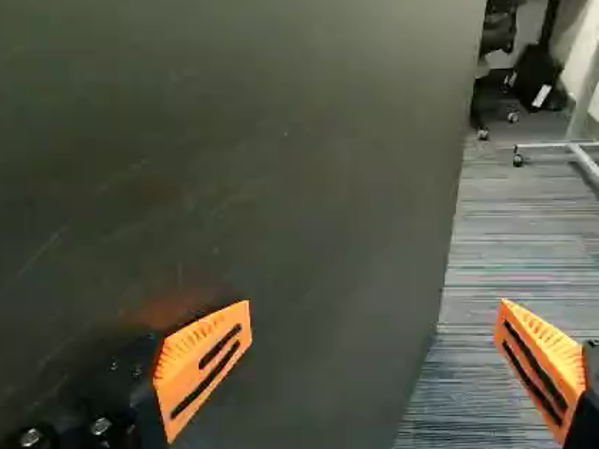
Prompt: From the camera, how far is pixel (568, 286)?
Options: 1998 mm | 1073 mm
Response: 1073 mm

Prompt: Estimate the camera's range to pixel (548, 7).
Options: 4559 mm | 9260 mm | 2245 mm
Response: 2245 mm

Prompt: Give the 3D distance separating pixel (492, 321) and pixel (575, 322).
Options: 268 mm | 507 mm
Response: 268 mm

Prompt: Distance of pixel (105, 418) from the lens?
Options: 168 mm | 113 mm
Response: 113 mm

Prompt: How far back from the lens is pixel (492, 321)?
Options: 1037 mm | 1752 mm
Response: 1037 mm

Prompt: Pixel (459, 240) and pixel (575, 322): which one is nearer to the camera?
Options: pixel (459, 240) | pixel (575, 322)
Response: pixel (575, 322)

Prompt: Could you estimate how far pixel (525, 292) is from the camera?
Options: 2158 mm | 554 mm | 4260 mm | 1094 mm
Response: 1094 mm

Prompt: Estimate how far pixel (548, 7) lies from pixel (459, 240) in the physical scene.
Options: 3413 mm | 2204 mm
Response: 2204 mm

